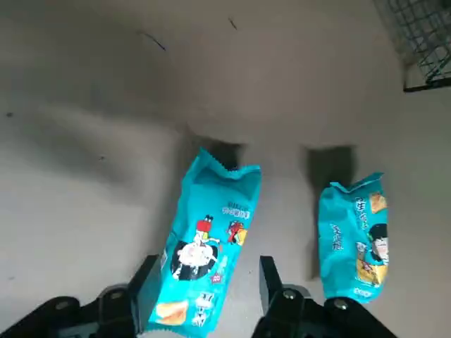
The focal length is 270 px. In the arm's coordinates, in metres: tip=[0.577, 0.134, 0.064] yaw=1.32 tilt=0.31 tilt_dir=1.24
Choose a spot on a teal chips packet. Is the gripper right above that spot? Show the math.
Teal chips packet: pixel (208, 247)
Spot straight below the gripper: (206, 256)
Gap right in the picture ≈ 0.001 m
Gap up in the picture ≈ 0.005 m
Picture right, in the arm's axes = (cos(yaw), sin(yaw)) = (cos(1.32), sin(1.32)) = (0.248, 0.969)
Picture up, in the arm's axes = (-sin(yaw), cos(yaw)) = (-0.969, 0.248)
Move = gap right × picture right + gap up × picture up = 0.001 × (0.248, 0.969) + 0.005 × (-0.969, 0.248) = (-0.005, 0.002) m
New position = tip + move = (0.577, 0.134) + (-0.005, 0.002) = (0.572, 0.136) m
Distance to move = √((-0.005)² + 0.002²) = 0.005 m
Lined up (within 0.02 m)? 0.005 < 0.02, so yes
